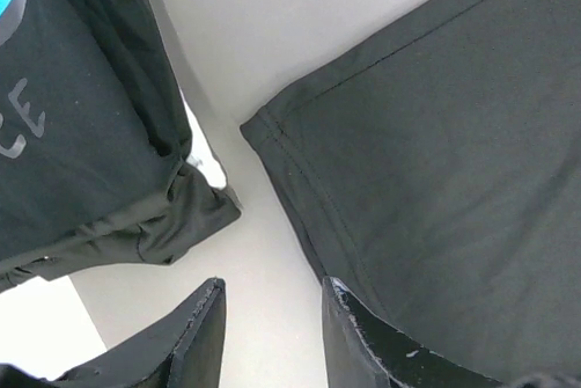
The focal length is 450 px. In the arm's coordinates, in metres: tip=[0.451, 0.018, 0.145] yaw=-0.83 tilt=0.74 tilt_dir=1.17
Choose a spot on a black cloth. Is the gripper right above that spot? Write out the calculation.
Black cloth: pixel (449, 166)
Where the gripper would land: (349, 222)
Offset right in the image ≈ 0.051 m
Offset up in the image ≈ 0.032 m
Image right, in the arm's axes = (cos(yaw), sin(yaw)) = (cos(-0.83), sin(-0.83)) = (0.675, -0.738)
Image up, in the arm's axes = (-sin(yaw), cos(yaw)) = (0.738, 0.675)
Move = offset right * image right + offset up * image up = 0.051 * (0.675, -0.738) + 0.032 * (0.738, 0.675) = (0.058, -0.016) m
Target = tip + move = (0.451, 0.018) + (0.058, -0.016) = (0.509, 0.002) m
Distance to move = sqrt(0.058^2 + (-0.016)^2) = 0.060 m
Lined up (within 0.02 m)? 0.060 >= 0.02, so no
